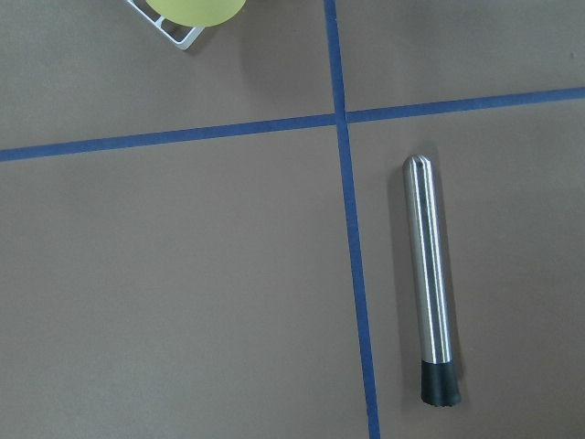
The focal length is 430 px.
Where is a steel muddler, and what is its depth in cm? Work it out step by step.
Location: (431, 284)
Opposite edges: (421, 155), (441, 406)
Size in pixels = √((441 - 421)² + (406 - 155)²) = 252 px
Actual size ≈ 21.6 cm
Depth = focal length × actual size / size in pixels = 430 × 21.6 / 252 = 36.9 cm
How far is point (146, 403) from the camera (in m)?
0.370
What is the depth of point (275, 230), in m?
0.368
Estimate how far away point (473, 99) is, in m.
0.366
